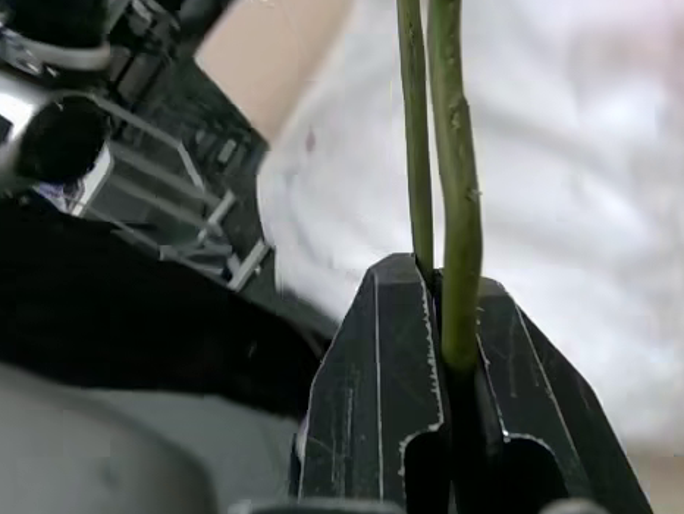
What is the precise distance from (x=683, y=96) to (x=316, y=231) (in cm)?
21.2

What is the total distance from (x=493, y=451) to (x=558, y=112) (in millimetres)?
228

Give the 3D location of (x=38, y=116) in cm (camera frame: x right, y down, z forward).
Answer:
(-18.2, -8.5, 36.2)

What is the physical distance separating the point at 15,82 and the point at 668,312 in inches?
15.27

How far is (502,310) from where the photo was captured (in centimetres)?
7.1

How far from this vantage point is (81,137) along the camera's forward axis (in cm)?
38.6

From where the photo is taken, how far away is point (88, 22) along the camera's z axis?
389 mm

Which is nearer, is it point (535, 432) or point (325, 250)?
point (535, 432)

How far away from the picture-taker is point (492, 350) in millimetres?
65

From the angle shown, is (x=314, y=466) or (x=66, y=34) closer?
(x=314, y=466)

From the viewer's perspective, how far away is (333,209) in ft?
1.161

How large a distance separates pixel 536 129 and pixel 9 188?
31.2 centimetres

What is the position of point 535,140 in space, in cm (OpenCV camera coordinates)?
(8.8, -5.3, 25.9)

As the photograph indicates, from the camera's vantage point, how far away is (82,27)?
0.388 metres

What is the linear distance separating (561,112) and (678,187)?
7.1cm

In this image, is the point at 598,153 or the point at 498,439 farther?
the point at 598,153

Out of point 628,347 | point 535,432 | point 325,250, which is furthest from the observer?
point 325,250

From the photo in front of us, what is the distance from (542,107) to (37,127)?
29.3cm

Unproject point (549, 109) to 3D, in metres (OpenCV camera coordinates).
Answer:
(0.095, -0.068, 0.259)

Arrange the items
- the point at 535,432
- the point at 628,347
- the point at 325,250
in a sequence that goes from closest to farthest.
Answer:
the point at 535,432 < the point at 628,347 < the point at 325,250

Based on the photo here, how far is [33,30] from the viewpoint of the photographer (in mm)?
377

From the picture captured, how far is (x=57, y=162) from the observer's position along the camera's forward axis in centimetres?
38.2

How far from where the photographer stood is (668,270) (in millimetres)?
191
